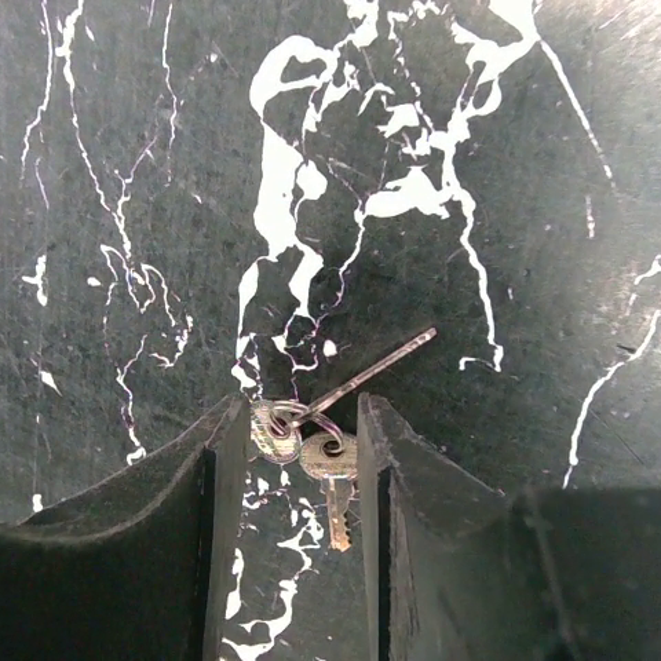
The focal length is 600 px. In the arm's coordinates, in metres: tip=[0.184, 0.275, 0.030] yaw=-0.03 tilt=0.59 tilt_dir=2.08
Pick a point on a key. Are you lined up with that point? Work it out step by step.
Key: at (328, 457)
Going straight down, the gripper lands at: (321, 380)
Error right in the image: about 0.003 m
Error up in the image: about -0.023 m
Image right, in the arm's axes = (cos(yaw), sin(yaw)) = (cos(-0.03), sin(-0.03)) = (1.000, -0.030)
Image up, in the arm's axes = (-sin(yaw), cos(yaw)) = (0.030, 1.000)
Move = error right * image right + error up * image up = 0.003 * (1.000, -0.030) + (-0.023) * (0.030, 1.000) = (0.002, -0.023) m
Goal = tip + move = (0.184, 0.275) + (0.002, -0.023) = (0.186, 0.252) m
Length of the move = sqrt(0.002^2 + (-0.023)^2) = 0.023 m
Lined up (within 0.02 m)? 0.023 >= 0.02, so no
